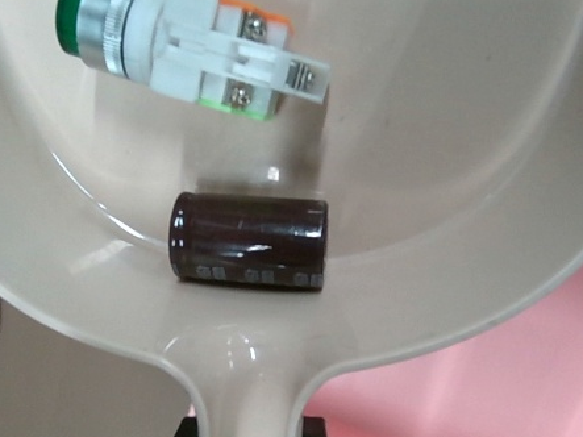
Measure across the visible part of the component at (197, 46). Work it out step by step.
Actual size ≈ 8.5 cm
Endpoints: (57, 8), (327, 82)
Size in the image = sqrt((327 - 57)^2 + (82 - 8)^2) = 280 px
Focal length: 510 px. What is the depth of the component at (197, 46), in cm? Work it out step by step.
Depth = focal length * actual size / size in the image = 510 * 8.5 / 280 = 15.5 cm
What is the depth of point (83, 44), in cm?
15.6
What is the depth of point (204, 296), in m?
0.170
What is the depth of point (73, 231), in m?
0.170
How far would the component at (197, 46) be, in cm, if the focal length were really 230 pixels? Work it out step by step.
Depth = focal length * actual size / size in the image = 230 * 8.5 / 280 = 7.0 cm
